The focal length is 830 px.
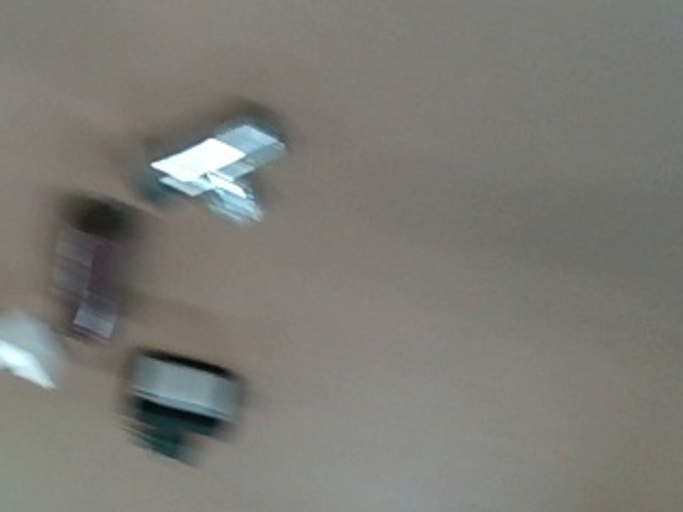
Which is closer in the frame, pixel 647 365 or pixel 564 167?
pixel 564 167

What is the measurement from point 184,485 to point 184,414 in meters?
0.093

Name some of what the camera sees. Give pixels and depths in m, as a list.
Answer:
- brown block (92, 265): 0.345 m

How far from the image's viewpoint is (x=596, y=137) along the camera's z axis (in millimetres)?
337

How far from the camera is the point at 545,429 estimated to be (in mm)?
435

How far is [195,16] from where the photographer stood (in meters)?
0.303

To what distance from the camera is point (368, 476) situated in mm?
456

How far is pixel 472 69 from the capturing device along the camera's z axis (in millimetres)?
319

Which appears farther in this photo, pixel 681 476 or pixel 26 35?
pixel 681 476

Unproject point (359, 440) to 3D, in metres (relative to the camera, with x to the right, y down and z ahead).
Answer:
(0.008, 0.096, 0.439)

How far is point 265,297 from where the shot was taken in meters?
0.381

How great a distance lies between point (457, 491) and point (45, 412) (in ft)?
0.745

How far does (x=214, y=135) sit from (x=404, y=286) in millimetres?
115

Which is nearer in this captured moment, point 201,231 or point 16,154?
point 16,154

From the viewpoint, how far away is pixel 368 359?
0.405 meters

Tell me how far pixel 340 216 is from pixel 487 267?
0.227 ft

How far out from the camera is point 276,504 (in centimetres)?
47.1

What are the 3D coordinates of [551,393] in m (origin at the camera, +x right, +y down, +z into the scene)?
(0.100, 0.067, 0.420)
